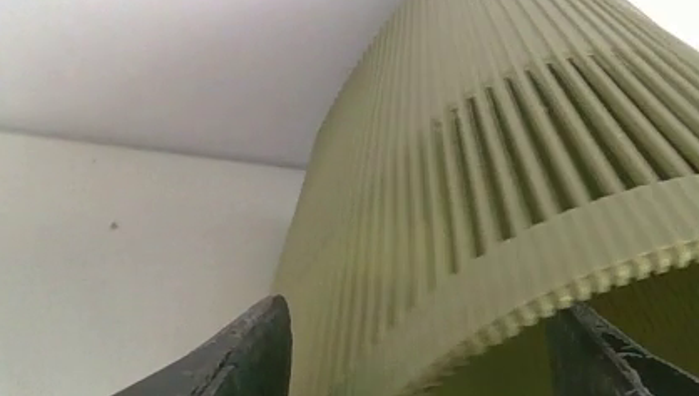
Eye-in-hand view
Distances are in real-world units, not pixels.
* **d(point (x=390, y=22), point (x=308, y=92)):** 3 inches
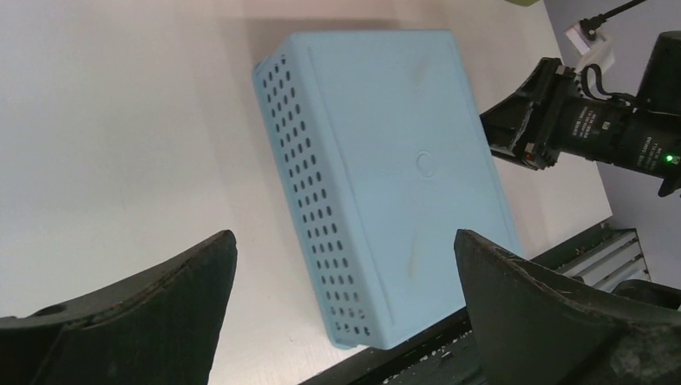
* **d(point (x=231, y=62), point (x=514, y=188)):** 16 inches
